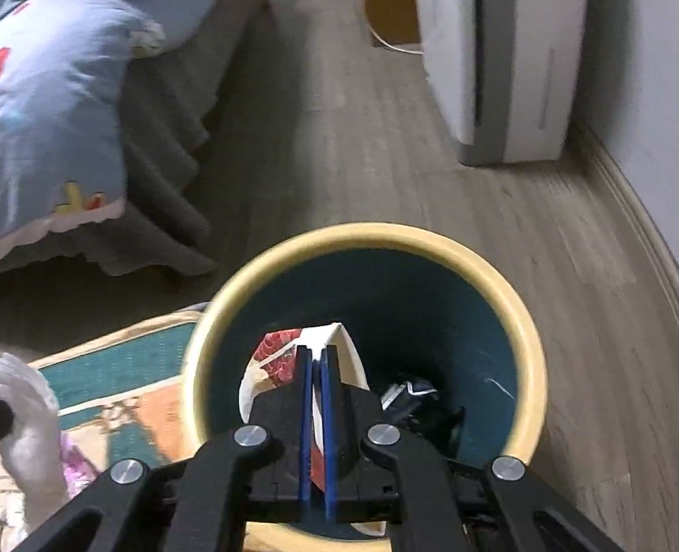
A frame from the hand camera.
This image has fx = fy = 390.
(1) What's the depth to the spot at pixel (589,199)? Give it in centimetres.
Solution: 64.0 centimetres.
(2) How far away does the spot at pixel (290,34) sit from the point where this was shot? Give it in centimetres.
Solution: 133.8 centimetres.
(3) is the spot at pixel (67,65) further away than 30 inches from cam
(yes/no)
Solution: No.
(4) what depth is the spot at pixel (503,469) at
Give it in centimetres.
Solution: 6.8 centimetres.
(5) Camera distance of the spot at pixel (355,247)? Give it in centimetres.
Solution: 33.2 centimetres.
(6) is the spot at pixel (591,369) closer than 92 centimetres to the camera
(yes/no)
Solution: Yes.
